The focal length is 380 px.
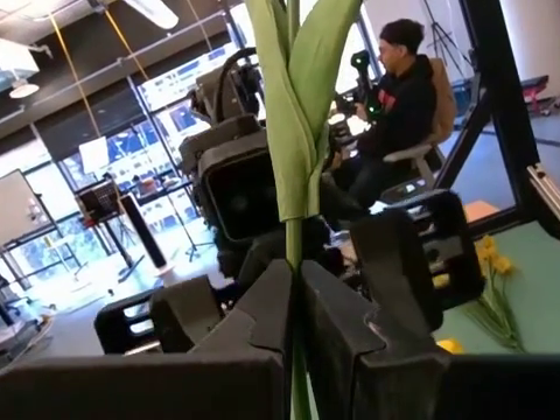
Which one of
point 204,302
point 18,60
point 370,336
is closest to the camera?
point 370,336

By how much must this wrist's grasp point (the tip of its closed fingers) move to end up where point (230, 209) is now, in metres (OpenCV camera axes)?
(-0.029, -0.020, 0.079)

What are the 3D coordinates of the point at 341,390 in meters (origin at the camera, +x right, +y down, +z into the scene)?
(0.011, 0.032, 0.067)

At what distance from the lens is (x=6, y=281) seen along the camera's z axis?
391.7cm

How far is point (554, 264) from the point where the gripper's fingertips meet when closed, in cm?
53.8

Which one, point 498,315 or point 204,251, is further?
point 204,251

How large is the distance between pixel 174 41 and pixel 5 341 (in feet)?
10.430

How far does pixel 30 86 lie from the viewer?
3.829 metres

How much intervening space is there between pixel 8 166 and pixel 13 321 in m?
1.766

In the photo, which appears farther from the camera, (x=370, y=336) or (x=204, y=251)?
(x=204, y=251)

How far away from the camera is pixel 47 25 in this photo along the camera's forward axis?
3608 mm

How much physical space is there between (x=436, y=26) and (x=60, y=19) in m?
3.835

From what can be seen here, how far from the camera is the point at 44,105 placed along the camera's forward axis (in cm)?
391.4

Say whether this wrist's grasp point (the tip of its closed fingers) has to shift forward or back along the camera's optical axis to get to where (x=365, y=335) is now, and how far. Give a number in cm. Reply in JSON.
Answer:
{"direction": "back", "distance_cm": 4.6}

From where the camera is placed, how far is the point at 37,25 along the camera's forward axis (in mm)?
3543

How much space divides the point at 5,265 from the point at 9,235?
0.345 m

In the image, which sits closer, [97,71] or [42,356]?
[42,356]

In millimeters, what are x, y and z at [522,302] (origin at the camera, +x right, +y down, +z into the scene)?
(293, 113, 469)

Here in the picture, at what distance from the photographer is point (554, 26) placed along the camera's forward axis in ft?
11.991

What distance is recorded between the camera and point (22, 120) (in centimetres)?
393.9

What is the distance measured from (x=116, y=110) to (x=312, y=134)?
170.28 inches

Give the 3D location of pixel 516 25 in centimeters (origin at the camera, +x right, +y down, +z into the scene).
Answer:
(226.7, -178.0, 373.8)

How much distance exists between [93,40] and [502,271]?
4.342 meters

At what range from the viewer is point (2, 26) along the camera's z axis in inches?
130.95

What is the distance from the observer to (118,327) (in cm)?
16.5

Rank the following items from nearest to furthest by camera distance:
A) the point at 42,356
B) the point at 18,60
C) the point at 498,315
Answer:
the point at 498,315, the point at 42,356, the point at 18,60

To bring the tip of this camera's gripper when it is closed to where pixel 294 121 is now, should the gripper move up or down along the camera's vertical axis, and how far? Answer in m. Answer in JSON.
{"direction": "up", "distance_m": 0.044}
